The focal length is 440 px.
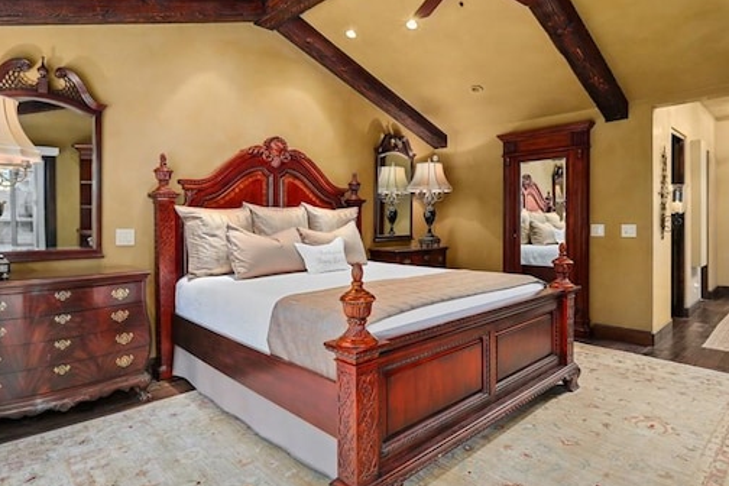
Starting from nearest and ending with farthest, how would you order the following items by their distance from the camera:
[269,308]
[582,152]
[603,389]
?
[269,308] → [603,389] → [582,152]

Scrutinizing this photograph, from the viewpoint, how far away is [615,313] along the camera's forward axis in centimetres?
465

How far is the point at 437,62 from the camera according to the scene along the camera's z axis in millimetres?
4667

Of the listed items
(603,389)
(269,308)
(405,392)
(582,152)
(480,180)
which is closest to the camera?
(405,392)

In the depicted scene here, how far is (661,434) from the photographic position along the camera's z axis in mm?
2573

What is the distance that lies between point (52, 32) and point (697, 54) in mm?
5091

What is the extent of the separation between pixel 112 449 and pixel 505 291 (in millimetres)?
2497

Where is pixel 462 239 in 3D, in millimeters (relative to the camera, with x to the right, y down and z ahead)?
(1328, -48, 6014)

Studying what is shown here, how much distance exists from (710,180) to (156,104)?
27.0 ft

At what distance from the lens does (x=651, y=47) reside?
3794 millimetres

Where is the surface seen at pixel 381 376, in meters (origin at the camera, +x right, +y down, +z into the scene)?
(0.07, 0.58, 1.92)

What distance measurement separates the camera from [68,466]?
90.3 inches

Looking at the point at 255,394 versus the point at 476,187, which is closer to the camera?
the point at 255,394

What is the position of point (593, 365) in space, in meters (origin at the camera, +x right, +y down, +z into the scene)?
(2.00, 1.06, 3.84)

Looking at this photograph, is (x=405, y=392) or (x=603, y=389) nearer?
(x=405, y=392)

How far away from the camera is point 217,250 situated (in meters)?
3.52

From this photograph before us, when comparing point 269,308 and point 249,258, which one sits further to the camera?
point 249,258

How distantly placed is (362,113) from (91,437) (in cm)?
415

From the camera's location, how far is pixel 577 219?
16.0 ft

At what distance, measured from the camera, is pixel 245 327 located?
103 inches

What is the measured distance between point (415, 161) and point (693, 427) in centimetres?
425

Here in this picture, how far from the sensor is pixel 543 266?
5.24 m

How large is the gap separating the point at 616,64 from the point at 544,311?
8.59ft
